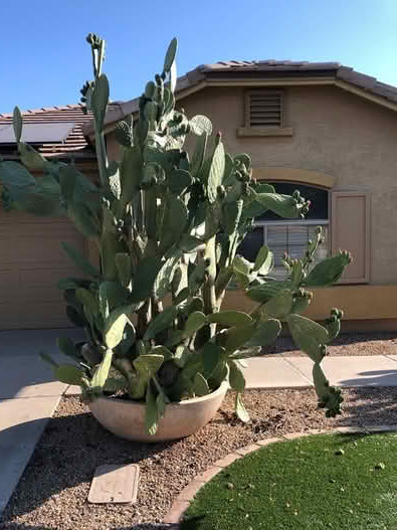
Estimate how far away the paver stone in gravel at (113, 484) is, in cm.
372.2
